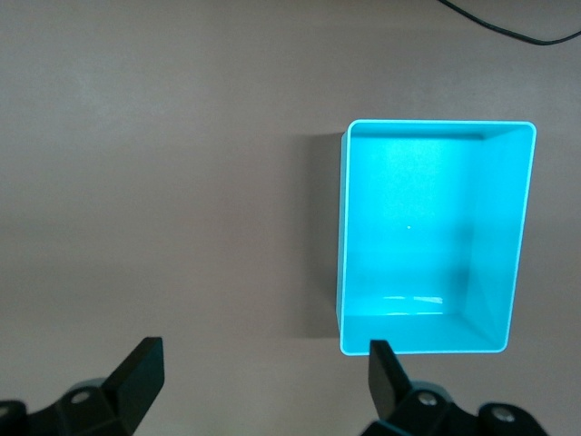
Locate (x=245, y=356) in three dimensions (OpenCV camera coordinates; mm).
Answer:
(-80, 232, 594)

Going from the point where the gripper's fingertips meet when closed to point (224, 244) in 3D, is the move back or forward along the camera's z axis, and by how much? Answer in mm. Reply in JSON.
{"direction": "forward", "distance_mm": 391}

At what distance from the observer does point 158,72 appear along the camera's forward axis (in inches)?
19.80

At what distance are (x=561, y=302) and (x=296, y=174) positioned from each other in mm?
500

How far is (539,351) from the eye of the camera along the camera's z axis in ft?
1.992

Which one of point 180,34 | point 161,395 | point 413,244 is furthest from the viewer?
point 161,395

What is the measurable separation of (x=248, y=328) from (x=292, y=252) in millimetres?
151

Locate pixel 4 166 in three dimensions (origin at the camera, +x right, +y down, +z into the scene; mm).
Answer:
(-431, -79, 522)

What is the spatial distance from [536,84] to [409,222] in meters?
0.275

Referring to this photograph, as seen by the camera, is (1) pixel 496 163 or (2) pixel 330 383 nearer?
(1) pixel 496 163

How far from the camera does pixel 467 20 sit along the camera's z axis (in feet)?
1.647

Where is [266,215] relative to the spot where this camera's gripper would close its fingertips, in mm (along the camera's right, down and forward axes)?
(-30, -66, 384)

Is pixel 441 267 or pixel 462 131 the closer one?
pixel 462 131

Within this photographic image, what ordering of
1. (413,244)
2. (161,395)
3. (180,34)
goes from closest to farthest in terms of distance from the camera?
1. (180,34)
2. (413,244)
3. (161,395)

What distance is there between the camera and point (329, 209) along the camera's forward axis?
54.9 cm

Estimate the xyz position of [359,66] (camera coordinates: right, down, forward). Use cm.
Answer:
(9.8, -22.3, 51.0)

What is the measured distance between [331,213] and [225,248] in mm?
176

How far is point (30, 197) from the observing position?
0.531 m

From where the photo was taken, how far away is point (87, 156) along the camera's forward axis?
523 mm

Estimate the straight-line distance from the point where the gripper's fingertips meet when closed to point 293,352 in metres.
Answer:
0.462

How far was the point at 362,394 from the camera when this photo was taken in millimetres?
615

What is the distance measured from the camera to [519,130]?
1.481 ft

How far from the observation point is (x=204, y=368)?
1.954 ft

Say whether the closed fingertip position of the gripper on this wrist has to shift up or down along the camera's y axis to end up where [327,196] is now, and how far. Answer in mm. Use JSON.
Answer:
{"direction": "up", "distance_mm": 95}

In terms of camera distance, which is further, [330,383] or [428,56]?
[330,383]

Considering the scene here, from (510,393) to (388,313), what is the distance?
0.907 ft

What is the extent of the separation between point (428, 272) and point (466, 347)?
125mm
